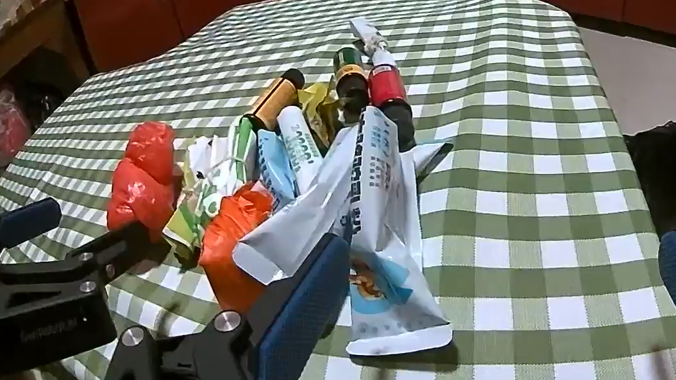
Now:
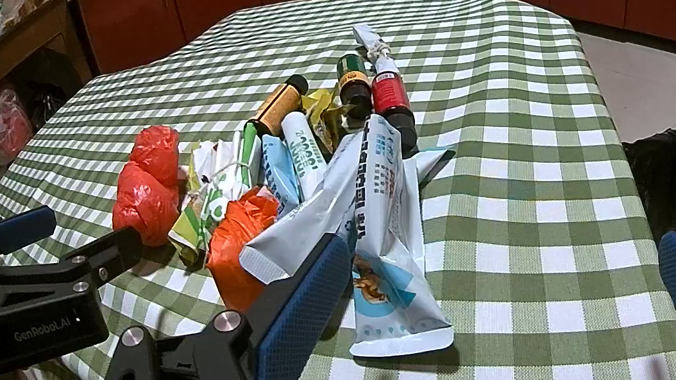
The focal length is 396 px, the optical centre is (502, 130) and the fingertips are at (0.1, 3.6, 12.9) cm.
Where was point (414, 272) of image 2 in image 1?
[412, 268]
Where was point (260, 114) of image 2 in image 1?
[256, 109]
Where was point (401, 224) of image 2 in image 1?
[397, 219]
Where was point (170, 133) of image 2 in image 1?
[165, 130]
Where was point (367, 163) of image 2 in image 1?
[363, 156]
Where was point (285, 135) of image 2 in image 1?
[281, 130]
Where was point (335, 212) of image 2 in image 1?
[330, 207]
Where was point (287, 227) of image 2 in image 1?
[281, 222]
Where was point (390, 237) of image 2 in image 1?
[386, 232]
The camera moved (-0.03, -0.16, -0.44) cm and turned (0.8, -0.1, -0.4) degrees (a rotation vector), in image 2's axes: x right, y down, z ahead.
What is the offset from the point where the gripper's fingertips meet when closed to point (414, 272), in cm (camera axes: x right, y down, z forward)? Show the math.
Match in image 1: (412, 268)
Lens distortion: small
Corrected for the turn = (412, 268) rotated by (-0.8, 0.1, 0.4) degrees = (411, 274)
Shift in x = 411 - 414 = -3 px, too small to triangulate
Depth by eye ≈ 13.7 cm
Right of the camera ≈ -3.2 cm
Down from the camera ≈ 5.2 cm
From the fingertips = (right, down, depth) - fingertips = (-3.2, 5.2, 13.7) - (0.1, 3.6, 12.9) = (-3.3, 1.6, 0.8) cm
Between the fingers? maybe
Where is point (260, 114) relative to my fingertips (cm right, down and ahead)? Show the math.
Match in image 1: (256, 109)
Lens distortion: too large to triangulate
Depth by eye ≈ 22.8 cm
Right of the camera ≈ -16.2 cm
Down from the camera ≈ -1.1 cm
From the fingertips = (right, down, depth) - fingertips = (-16.2, -1.1, 22.8) - (0.1, 3.6, 12.9) = (-16.3, -4.7, 9.9) cm
Between the fingers? no
